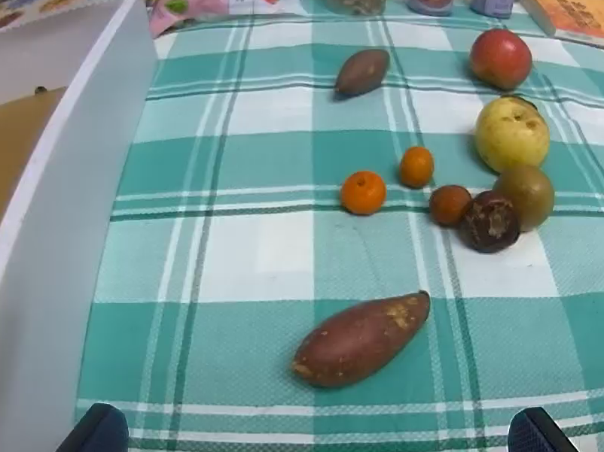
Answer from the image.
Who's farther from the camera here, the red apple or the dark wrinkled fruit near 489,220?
red apple
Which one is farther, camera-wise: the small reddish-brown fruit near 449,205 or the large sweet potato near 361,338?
small reddish-brown fruit
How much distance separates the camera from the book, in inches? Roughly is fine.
21
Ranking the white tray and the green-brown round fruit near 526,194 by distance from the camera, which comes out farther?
green-brown round fruit
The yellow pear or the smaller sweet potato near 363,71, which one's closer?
yellow pear
